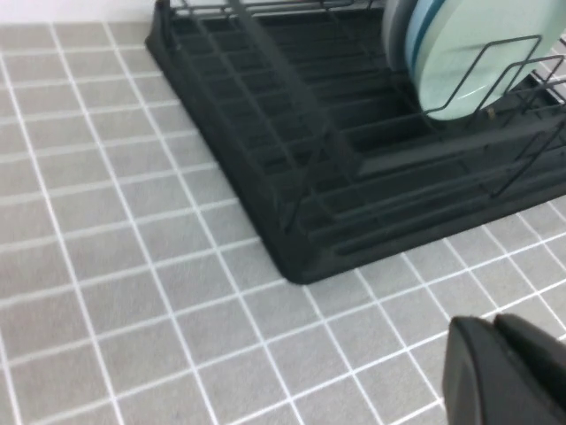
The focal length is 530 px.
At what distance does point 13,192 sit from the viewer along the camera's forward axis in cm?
38.3

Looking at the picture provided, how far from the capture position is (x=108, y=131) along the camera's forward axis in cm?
44.9

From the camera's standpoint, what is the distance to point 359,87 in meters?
0.566

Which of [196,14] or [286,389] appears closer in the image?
[286,389]

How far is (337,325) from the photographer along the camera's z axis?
0.407 m

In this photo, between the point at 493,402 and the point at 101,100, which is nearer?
the point at 493,402

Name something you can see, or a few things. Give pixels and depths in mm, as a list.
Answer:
- rack (292, 177): 465 mm

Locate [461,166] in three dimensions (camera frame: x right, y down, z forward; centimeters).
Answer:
(18.0, -5.7, 53.5)

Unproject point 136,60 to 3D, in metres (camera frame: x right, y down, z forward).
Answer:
(-0.137, -0.157, 0.518)

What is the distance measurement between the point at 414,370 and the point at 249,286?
13.9cm

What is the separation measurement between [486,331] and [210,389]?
0.269m

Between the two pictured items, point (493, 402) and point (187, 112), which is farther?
point (187, 112)

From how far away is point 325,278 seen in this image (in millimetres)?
420

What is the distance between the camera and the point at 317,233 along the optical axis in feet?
1.393

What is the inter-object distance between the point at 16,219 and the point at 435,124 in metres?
0.401

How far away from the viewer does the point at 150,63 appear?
52.2cm

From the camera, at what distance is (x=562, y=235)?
54.5cm

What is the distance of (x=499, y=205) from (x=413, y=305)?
146 mm
